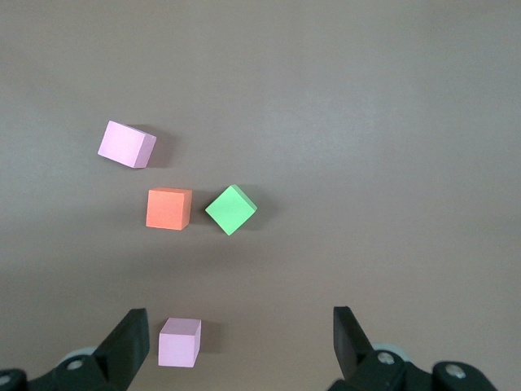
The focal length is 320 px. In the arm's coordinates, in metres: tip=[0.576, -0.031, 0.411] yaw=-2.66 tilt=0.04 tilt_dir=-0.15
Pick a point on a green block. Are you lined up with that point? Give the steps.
Green block: pixel (232, 208)
Going straight down, the gripper lands at: (262, 208)
Gap right in the image ≈ -0.047 m
Gap up in the image ≈ 0.010 m
Image right, in the arm's axes = (cos(yaw), sin(yaw)) = (cos(-2.66), sin(-2.66)) = (-0.886, -0.463)
Image up, in the arm's axes = (-sin(yaw), cos(yaw)) = (0.463, -0.886)
Move = gap right × image right + gap up × image up = -0.047 × (-0.886, -0.463) + 0.010 × (0.463, -0.886) = (0.046, 0.013) m
Target = tip + move = (0.576, -0.031) + (0.046, 0.013) = (0.622, -0.018) m
Length of the move = √(0.046² + 0.013²) = 0.048 m
Lined up (within 0.02 m)? 0.048 ≥ 0.02, so no
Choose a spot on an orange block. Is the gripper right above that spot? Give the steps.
Orange block: pixel (168, 207)
Going straight down, the gripper lands at: (262, 208)
Gap right in the image ≈ -0.152 m
Gap up in the image ≈ 0.012 m
Image right, in the arm's axes = (cos(yaw), sin(yaw)) = (cos(-2.66), sin(-2.66)) = (-0.886, -0.463)
Image up, in the arm's axes = (-sin(yaw), cos(yaw)) = (0.463, -0.886)
Move = gap right × image right + gap up × image up = -0.152 × (-0.886, -0.463) + 0.012 × (0.463, -0.886) = (0.140, 0.060) m
Target = tip + move = (0.576, -0.031) + (0.140, 0.060) = (0.716, 0.029) m
Length of the move = √(0.140² + 0.060²) = 0.152 m
Lined up (within 0.02 m)? 0.152 ≥ 0.02, so no
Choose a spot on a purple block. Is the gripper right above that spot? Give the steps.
Purple block: pixel (127, 146)
Going straight down, the gripper lands at: (262, 208)
Gap right in the image ≈ -0.214 m
Gap up in the image ≈ 0.112 m
Image right, in the arm's axes = (cos(yaw), sin(yaw)) = (cos(-2.66), sin(-2.66)) = (-0.886, -0.463)
Image up, in the arm's axes = (-sin(yaw), cos(yaw)) = (0.463, -0.886)
Move = gap right × image right + gap up × image up = -0.214 × (-0.886, -0.463) + 0.112 × (0.463, -0.886) = (0.241, 0.000) m
Target = tip + move = (0.576, -0.031) + (0.241, 0.000) = (0.817, -0.031) m
Length of the move = √(0.241² + 0.000²) = 0.241 m
Lined up (within 0.02 m)? 0.241 ≥ 0.02, so no
